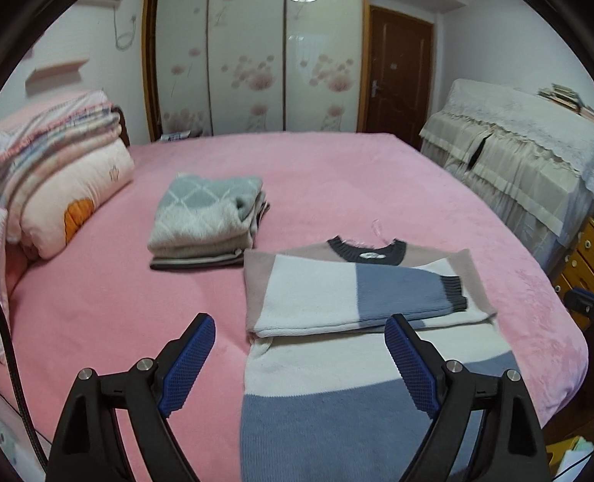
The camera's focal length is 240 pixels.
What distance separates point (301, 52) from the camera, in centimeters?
160.1
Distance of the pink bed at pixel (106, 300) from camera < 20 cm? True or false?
false
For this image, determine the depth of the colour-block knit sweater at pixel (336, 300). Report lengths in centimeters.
34.8
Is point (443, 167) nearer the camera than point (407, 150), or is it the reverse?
point (407, 150)
